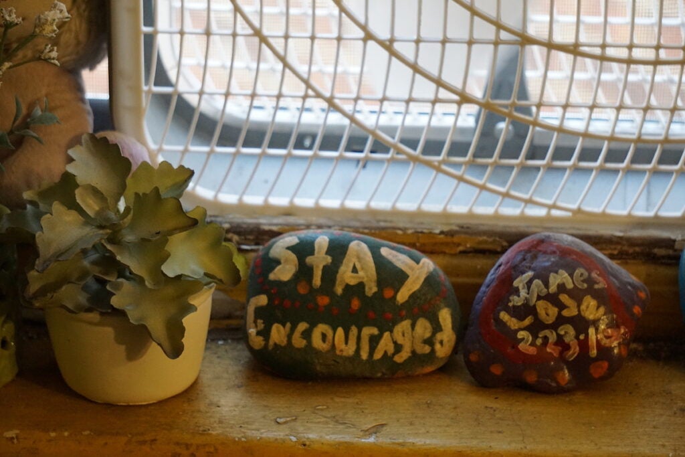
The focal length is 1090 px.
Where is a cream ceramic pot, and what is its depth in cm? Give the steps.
Position in the image: (124, 354)
Endpoints: (55, 353), (201, 354)
Size in pixels = sqrt((201 - 55)^2 + (354 - 353)^2) = 146 px
Physical size ≈ 7.1 cm
Depth = focal length * physical size / size in pixels = 1090 * 7.1 / 146 = 53.0 cm
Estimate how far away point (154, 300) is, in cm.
50.0
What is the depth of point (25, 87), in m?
0.571
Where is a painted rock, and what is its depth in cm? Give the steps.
Position in the image: (348, 308)
Endpoints: (249, 298), (459, 320)
Size in pixels = sqrt((459 - 249)^2 + (320 - 298)^2) = 211 px
Physical size ≈ 10.9 cm
Depth = focal length * physical size / size in pixels = 1090 * 10.9 / 211 = 56.3 cm
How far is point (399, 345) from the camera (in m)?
0.559
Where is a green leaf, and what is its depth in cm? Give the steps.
Position in the image: (158, 309)
Endpoints: (110, 282), (184, 328)
Size in pixels = sqrt((184 - 110)^2 + (328 - 282)^2) = 87 px
Physical size ≈ 4.0 cm
Depth = focal length * physical size / size in pixels = 1090 * 4.0 / 87 = 50.1 cm
